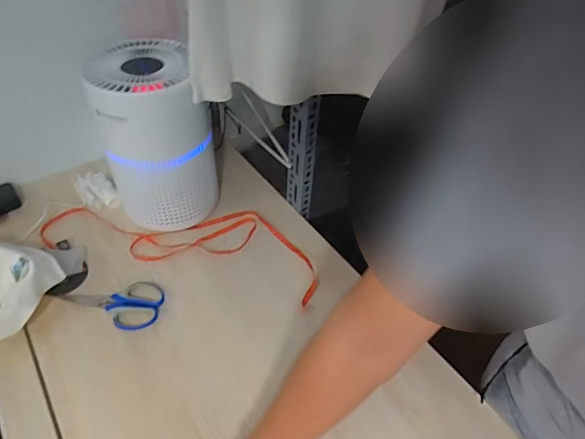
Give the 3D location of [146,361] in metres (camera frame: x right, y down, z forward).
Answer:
(-0.228, 0.222, 0.649)

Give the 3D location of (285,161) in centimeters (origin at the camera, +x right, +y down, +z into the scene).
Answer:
(-1.4, -11.7, 83.9)

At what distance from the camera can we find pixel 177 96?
641 millimetres

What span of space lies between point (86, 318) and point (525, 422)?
2.190 feet

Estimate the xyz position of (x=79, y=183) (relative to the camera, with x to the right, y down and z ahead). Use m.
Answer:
(-0.448, -0.076, 0.871)

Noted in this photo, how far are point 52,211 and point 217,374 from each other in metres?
0.49

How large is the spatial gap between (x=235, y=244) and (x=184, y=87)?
310 mm

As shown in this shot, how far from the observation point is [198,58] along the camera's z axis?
59.9 centimetres

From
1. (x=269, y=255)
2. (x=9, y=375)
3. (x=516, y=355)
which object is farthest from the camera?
(x=269, y=255)

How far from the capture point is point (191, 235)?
0.82m

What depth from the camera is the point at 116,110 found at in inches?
24.58

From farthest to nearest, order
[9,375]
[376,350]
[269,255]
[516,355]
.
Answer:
[269,255]
[9,375]
[516,355]
[376,350]

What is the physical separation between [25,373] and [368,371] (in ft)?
1.73

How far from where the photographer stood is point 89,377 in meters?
0.63

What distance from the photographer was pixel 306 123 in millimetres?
733

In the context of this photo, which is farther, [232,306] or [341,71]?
[232,306]

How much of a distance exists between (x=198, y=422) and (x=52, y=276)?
1.128 feet

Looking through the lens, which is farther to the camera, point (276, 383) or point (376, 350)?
point (276, 383)

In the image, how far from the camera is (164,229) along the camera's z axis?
82.0cm

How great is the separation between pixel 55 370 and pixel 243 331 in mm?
287

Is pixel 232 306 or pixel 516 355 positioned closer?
pixel 516 355

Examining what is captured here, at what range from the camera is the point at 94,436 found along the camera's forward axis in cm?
57.5

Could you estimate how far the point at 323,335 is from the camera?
0.41 metres
